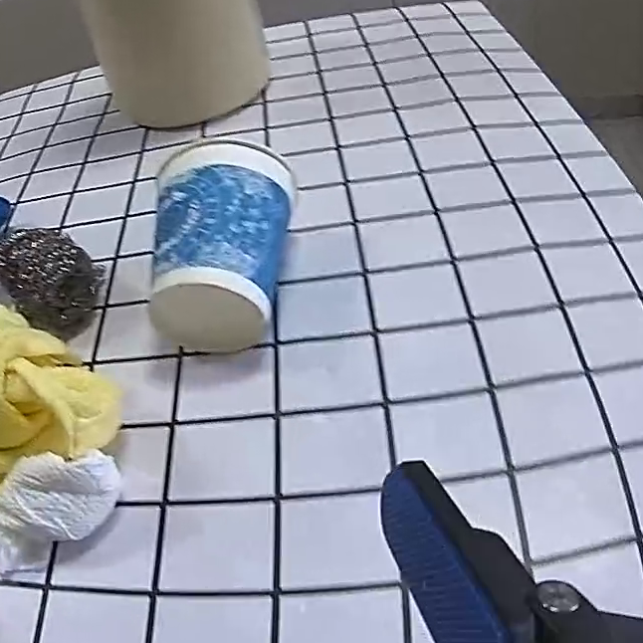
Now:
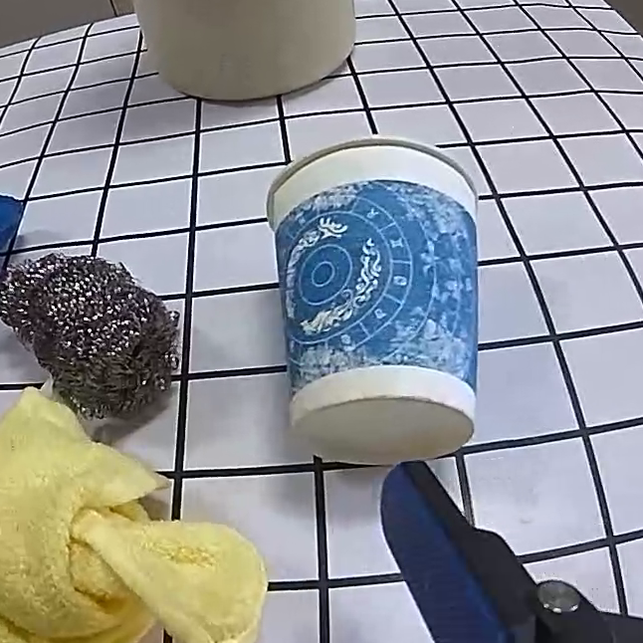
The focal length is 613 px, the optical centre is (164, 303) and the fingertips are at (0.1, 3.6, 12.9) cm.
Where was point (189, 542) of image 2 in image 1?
[76, 377]
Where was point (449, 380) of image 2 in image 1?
[233, 276]
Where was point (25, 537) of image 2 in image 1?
out of view
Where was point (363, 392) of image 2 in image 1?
[176, 281]
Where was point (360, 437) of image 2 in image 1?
[194, 327]
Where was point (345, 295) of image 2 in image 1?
[176, 231]
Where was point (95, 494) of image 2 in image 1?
[23, 347]
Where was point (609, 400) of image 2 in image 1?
[401, 312]
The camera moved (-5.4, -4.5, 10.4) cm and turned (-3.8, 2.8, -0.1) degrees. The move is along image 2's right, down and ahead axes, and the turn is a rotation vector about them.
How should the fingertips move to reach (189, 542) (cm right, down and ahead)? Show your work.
Same point in image 1: (76, 377)
Lens distortion: large, but it mostly cancels out here
Corrected for the turn = (76, 377) rotated by (3.8, -2.8, 0.1) degrees = (46, 336)
Parallax in y = 336 - 542 = -206 px
Pixels from centre = 336 - 303 = 33 px
Depth = (focal length * move down - pixels from centre * move ahead) / parallax = (613 * (-4.5) - 33 * 10.4) / (-206) = (-2758.5 - 343.2) / (-206) = -3101.7 / (-206) = 15.1 cm
Right of the camera ≈ 0.6 cm
Down from the camera ≈ 6.2 cm
Offset = (right, down, depth) - fingertips = (0.6, 6.2, 15.1) - (0.1, 3.6, 12.9) = (0.5, 2.6, 2.2) cm
Between the fingers? no
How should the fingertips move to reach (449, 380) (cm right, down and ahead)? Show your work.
Same point in image 1: (233, 276)
Lens distortion: too large to triangulate
Estimated depth ≈ 13.4 cm
Right of the camera ≈ 6.8 cm
Down from the camera ≈ 1.9 cm
Offset = (right, down, depth) - fingertips = (6.8, 1.9, 13.4) - (0.1, 3.6, 12.9) = (6.7, -1.7, 0.5) cm
Between the fingers? no
